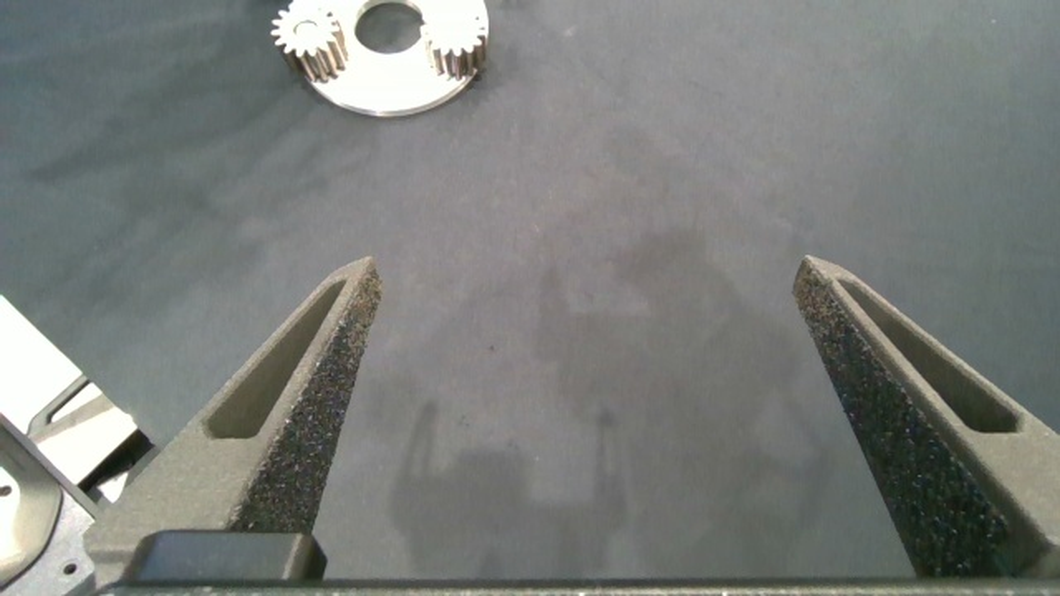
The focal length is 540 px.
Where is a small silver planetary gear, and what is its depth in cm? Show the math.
Position in the image: (376, 83)
Opposite edges: (285, 58), (484, 58)
Apparent span = 484 - 285 = 199 px
Real span ≈ 13.1 cm
Distance from the camera = focal length × real span / apparent span = 540 × 13.1 / 199 = 35.5 cm
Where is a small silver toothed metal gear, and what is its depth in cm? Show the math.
Position in the image: (454, 33)
Opposite edges: (426, 47), (486, 47)
Apparent span = 486 - 426 = 60 px
Real span ≈ 3.9 cm
Distance from the camera = focal length × real span / apparent span = 540 × 3.9 / 60 = 35.1 cm
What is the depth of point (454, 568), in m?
0.30
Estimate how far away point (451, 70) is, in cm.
36.3
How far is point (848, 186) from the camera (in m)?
0.37
